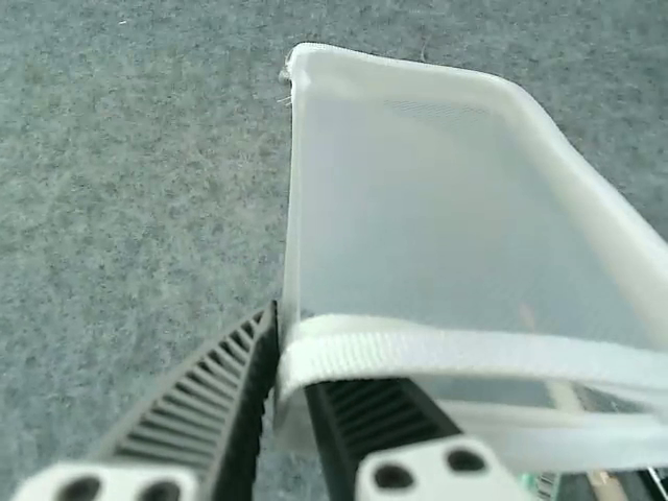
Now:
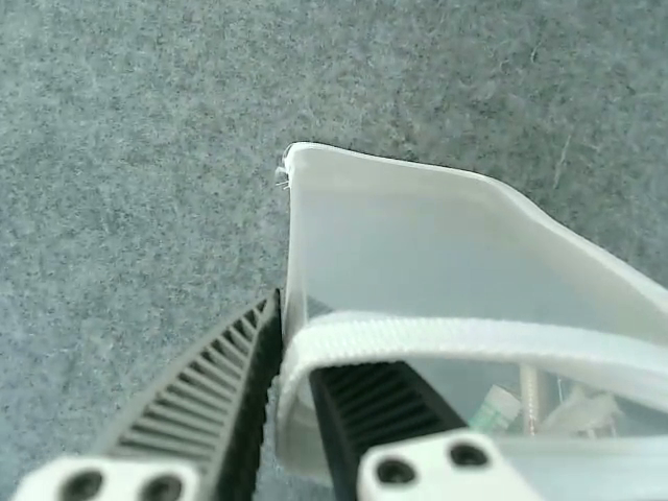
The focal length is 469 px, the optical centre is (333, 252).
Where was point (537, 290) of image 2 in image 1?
[522, 274]
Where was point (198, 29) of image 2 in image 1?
[67, 109]
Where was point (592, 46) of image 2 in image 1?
[482, 33]
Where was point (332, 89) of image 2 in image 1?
[221, 130]
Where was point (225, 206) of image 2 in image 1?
[115, 278]
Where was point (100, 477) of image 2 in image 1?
on the gripper
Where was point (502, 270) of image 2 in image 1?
[470, 261]
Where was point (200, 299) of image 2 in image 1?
[93, 403]
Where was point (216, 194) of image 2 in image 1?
[101, 268]
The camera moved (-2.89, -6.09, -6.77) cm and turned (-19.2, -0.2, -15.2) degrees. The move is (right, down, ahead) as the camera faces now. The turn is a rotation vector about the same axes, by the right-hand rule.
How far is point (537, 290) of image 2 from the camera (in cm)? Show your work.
In image 1: (522, 274)
Lens distortion: small
Corrected for the turn = (522, 274) rotated by (19.2, 0.2, 15.2) degrees = (537, 167)
Disparity in y = 167 − 290 = -123 px
Pixels from centre = 167 − 252 = -85 px
Depth = (focal length × move down − pixels from centre × move ahead) / disparity = (469 × (-6.09) − (-85) × (-6.77)) / (-123) = (-2856.21 − 575.45) / (-123) = -3431.66 / (-123) = 27.9 cm
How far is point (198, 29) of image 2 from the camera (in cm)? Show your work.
In image 1: (67, 109)
Lens distortion: small
Corrected for the turn = (67, 109) rotated by (19.2, 0.2, 15.2) degrees = (92, -175)
Disparity in y = -175 − 29 = -204 px
Pixels from centre = -175 − 252 = -427 px
Depth = (focal length × move down − pixels from centre × move ahead) / disparity = (469 × (-6.09) − (-427) × (-6.77)) / (-204) = (-2856.21 − 2890.79) / (-204) = -5747 / (-204) = 28.2 cm
